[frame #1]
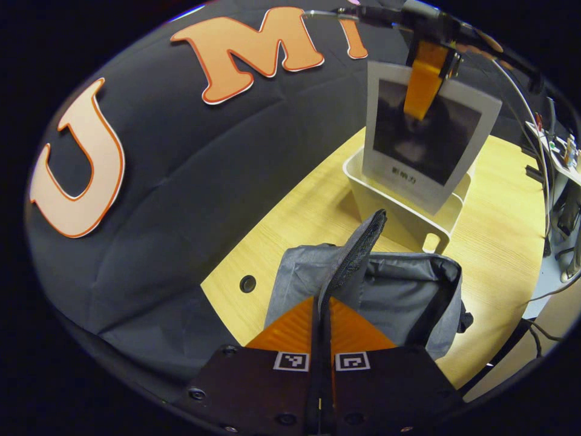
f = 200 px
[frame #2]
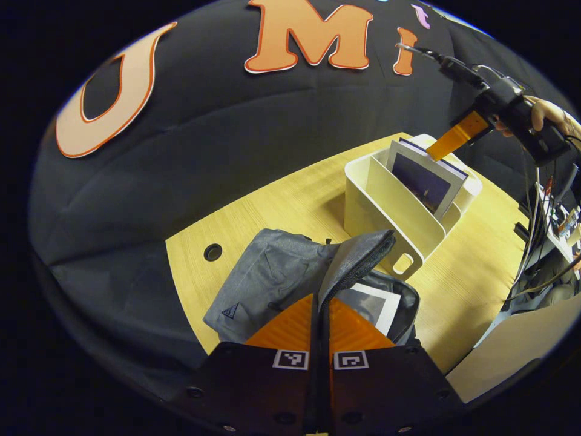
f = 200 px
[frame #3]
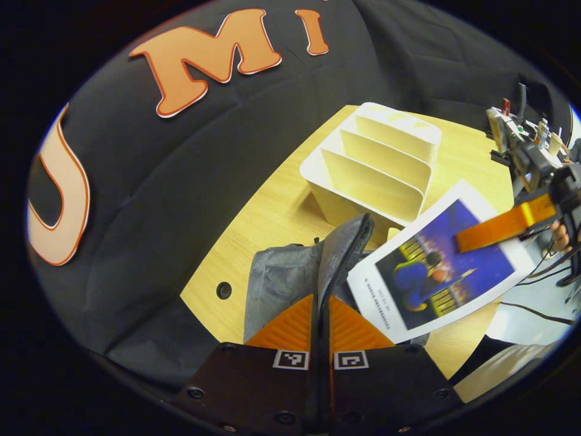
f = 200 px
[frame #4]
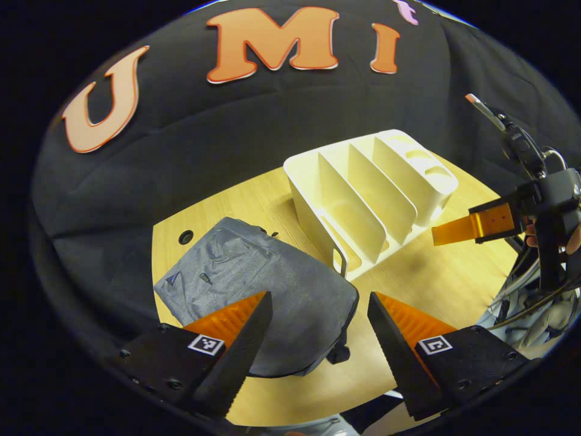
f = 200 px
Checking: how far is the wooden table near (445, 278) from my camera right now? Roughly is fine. 31 cm
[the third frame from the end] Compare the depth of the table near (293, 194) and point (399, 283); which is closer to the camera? point (399, 283)
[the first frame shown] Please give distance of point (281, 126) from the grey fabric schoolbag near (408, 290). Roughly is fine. 52 cm
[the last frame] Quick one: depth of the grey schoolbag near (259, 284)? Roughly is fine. 36 cm
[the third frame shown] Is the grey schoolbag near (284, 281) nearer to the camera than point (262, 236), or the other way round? the grey schoolbag near (284, 281)
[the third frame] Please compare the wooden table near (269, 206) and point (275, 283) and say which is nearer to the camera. point (275, 283)
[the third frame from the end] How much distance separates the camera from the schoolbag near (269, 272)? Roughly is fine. 39 cm
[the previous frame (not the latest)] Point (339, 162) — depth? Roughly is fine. 38 cm
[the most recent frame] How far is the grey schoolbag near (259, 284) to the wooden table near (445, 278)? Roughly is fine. 41 cm
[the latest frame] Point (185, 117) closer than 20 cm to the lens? no
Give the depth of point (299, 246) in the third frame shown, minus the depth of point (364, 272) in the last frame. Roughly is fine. 8 cm
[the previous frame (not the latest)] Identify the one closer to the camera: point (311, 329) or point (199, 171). point (311, 329)
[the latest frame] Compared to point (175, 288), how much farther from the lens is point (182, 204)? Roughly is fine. 27 cm
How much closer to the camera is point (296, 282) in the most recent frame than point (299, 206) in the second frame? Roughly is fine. 20 cm
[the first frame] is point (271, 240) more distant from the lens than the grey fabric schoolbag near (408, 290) yes
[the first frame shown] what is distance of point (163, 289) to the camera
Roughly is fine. 43 cm
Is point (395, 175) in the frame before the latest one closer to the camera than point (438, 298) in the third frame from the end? no
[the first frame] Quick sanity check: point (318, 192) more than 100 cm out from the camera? no
